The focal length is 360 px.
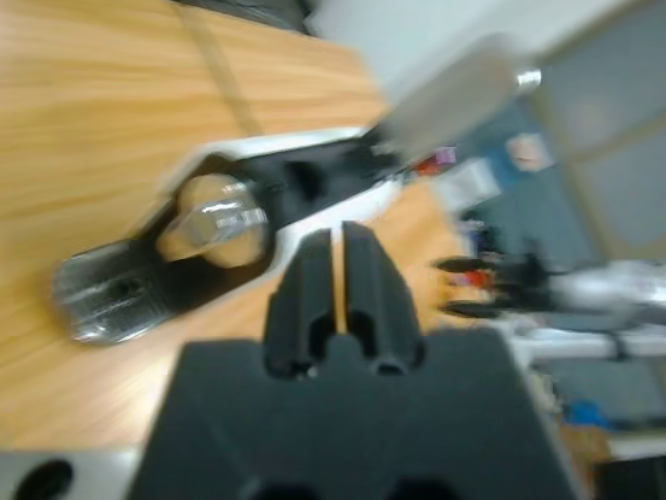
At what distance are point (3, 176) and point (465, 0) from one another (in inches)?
94.81

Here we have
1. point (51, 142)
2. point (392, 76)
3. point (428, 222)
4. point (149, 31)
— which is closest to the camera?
point (51, 142)

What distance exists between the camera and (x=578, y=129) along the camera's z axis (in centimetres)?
209.2

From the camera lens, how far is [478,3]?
2007 millimetres

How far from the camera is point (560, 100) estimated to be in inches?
82.53

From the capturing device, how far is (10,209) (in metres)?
0.294

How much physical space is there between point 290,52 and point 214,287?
2.021ft

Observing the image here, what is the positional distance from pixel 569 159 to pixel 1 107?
254.3 cm

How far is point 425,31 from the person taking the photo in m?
2.180

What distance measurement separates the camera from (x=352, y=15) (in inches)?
92.25

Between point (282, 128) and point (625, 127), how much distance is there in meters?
2.223

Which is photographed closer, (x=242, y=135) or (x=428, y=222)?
(x=242, y=135)

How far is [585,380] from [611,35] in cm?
200.5

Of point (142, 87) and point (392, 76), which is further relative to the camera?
point (392, 76)

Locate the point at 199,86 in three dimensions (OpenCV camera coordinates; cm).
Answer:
(-18.8, -23.0, 51.0)

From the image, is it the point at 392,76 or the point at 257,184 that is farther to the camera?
the point at 392,76

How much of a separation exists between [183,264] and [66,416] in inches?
5.80

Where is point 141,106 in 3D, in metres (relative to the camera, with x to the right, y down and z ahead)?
(-0.227, -0.170, 0.427)

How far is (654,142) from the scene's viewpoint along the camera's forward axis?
1937 millimetres

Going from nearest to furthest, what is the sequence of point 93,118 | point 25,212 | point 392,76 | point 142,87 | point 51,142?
1. point 25,212
2. point 51,142
3. point 93,118
4. point 142,87
5. point 392,76

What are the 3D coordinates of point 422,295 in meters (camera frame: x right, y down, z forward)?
(0.194, 0.100, 0.775)

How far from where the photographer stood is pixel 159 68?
468 millimetres

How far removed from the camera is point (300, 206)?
0.792 feet
